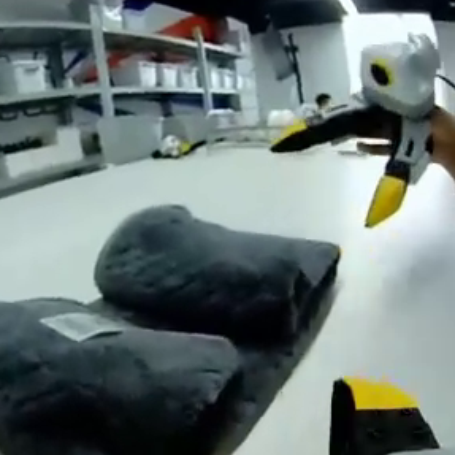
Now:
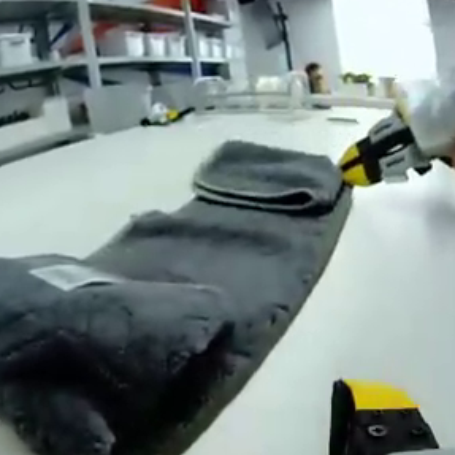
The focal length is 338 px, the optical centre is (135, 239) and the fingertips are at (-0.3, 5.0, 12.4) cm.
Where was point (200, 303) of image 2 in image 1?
[211, 355]
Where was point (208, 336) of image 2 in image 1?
[219, 388]
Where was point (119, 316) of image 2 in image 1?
[133, 369]
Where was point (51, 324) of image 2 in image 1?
[65, 376]
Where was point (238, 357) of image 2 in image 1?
[246, 404]
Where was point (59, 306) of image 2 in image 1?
[72, 358]
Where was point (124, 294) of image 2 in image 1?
[136, 345]
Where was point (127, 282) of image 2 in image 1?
[136, 331]
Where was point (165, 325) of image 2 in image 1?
[178, 378]
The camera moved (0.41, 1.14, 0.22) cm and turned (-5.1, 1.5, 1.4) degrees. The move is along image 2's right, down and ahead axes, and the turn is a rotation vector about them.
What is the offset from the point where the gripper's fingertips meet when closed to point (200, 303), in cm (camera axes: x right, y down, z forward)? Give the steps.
In image 1: (211, 355)
Lens distortion: too large to triangulate
Depth by eye ≈ 15.8 cm
Right of the camera = (x - centre x) × depth / focal length = (200 - 135) × 15.8 / 338 = 3.0 cm
Down from the camera = (y - centre y) × depth / focal length = (303 - 239) × 15.8 / 338 = 3.0 cm
From the fingertips = (right, down, depth) - fingertips = (3.0, 3.0, 15.8) - (-0.3, 5.0, 12.4) = (3.3, -2.0, 3.4) cm
Between the fingers? no
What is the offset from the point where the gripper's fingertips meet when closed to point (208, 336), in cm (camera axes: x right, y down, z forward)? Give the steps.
In image 1: (219, 388)
Lens distortion: too large to triangulate
Depth by eye ≈ 14.2 cm
Right of the camera ≈ 3.2 cm
Down from the camera ≈ 4.3 cm
From the fingertips = (right, down, depth) - fingertips = (3.2, 4.3, 14.2) - (-0.3, 5.0, 12.4) = (3.5, -0.7, 1.8) cm
Between the fingers? no
